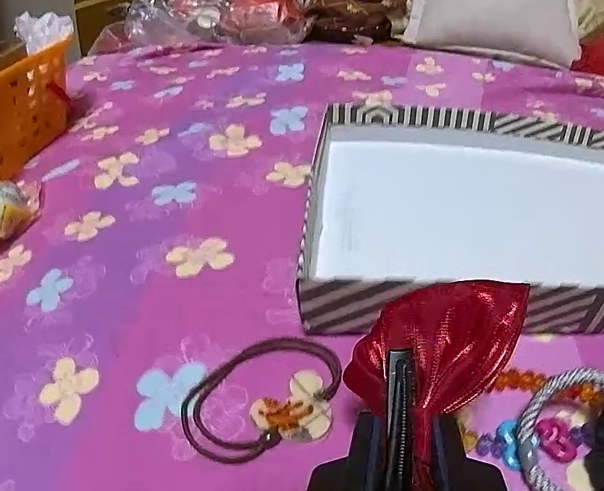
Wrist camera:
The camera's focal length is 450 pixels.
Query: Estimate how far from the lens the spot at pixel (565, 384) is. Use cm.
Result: 15 cm or so.
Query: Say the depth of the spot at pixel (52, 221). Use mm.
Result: Approximately 340 mm.
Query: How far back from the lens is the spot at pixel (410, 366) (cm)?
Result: Maybe 12 cm.
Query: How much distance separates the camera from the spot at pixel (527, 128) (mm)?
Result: It's about 360 mm away.
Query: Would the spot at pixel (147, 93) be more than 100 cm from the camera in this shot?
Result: no
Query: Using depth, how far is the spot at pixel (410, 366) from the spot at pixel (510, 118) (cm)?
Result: approx 32 cm
